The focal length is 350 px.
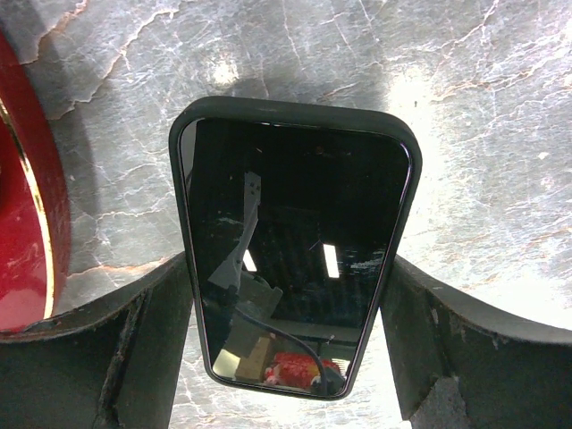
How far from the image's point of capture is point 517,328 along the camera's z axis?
69mm

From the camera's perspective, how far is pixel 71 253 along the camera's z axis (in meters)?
0.165

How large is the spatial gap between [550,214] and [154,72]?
0.170 metres

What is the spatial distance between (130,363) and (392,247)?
82 mm

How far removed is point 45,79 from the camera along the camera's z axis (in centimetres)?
13.1

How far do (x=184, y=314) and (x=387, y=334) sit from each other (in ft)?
0.246

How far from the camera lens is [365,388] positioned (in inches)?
7.80

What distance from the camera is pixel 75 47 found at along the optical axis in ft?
0.413

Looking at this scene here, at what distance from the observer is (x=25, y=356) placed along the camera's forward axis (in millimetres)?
52

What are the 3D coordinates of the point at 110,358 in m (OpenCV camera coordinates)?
(-0.040, 0.031, 0.076)

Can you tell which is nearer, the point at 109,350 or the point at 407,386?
the point at 109,350

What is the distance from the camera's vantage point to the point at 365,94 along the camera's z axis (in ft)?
0.423

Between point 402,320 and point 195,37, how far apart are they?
0.120 m

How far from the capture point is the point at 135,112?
13.5 centimetres

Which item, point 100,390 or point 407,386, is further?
point 407,386

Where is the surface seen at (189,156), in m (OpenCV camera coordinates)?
(-0.030, -0.018, 0.105)

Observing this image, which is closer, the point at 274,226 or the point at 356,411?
the point at 274,226
